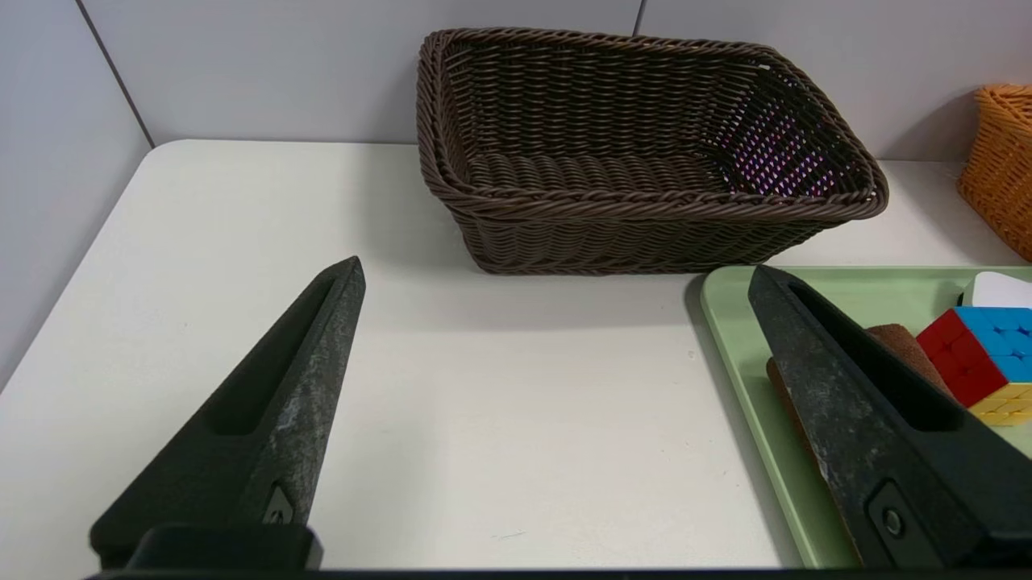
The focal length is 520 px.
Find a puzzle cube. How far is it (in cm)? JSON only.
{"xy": [976, 343], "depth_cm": 30.6}
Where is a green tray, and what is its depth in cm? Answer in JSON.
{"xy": [883, 295], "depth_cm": 40.3}
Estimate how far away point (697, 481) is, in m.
0.292
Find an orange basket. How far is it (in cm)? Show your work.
Pixel: (994, 186)
Edges: (994, 84), (994, 231)
Apparent span = 231 - 84 = 147 px
Real span ≈ 13.2 cm
Distance = focal length · real span / apparent span = 520 · 13.2 / 147 = 46.7 cm
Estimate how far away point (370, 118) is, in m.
0.450
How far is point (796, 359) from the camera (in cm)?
10.4
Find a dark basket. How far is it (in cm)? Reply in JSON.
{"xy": [639, 154], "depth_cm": 47.2}
